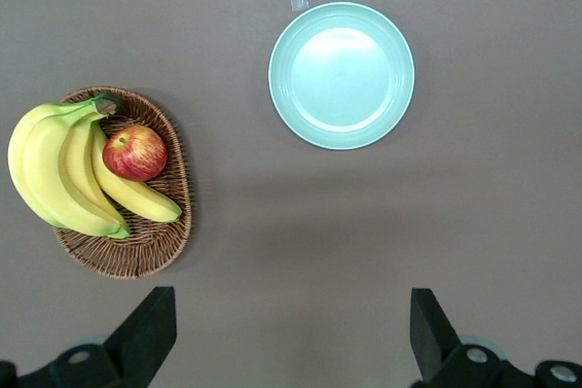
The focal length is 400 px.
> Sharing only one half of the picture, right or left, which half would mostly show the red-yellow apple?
left
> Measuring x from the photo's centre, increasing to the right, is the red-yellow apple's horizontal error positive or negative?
negative
